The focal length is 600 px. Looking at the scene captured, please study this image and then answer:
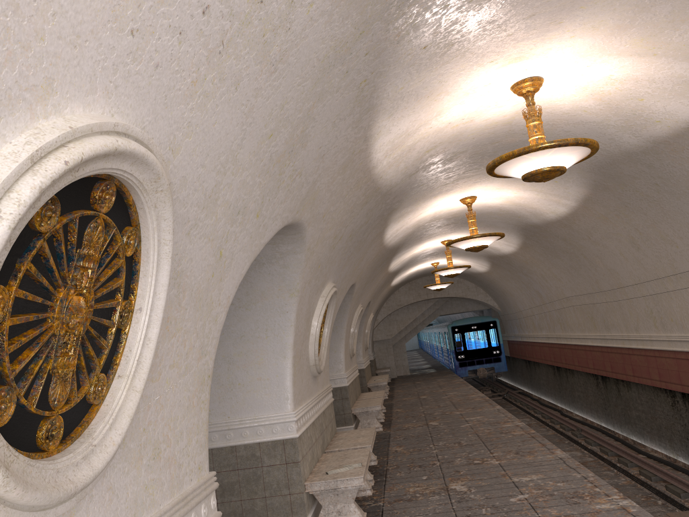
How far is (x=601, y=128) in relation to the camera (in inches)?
266

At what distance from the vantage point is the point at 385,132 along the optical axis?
519 cm

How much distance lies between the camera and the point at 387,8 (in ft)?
10.8

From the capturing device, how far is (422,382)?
21545 millimetres

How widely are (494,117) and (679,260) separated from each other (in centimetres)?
421

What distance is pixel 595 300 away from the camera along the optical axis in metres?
12.9

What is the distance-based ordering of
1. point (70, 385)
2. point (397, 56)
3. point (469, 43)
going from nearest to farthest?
point (70, 385)
point (397, 56)
point (469, 43)

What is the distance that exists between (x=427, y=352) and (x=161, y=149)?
47.8 m

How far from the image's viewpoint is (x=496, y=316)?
2673cm

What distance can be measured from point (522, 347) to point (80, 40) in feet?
72.1

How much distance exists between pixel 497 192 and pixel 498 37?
5796mm

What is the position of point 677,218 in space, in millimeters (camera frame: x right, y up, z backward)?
(4410, 531, -7908)

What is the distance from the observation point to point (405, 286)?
24642 mm

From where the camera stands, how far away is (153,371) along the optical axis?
2.65 metres

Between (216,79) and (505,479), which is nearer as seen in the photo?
(216,79)

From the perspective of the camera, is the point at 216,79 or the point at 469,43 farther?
the point at 469,43

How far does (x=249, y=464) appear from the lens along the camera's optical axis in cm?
606

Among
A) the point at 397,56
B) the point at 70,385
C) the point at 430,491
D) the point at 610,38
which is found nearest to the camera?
the point at 70,385

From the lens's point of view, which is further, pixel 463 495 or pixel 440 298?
pixel 440 298

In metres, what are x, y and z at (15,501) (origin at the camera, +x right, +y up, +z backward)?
(-0.88, -0.65, -1.59)

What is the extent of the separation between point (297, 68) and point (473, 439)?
8.15 meters

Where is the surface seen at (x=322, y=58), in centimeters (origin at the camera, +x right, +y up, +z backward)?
(-12, 106, -317)

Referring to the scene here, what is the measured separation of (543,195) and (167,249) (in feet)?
28.3
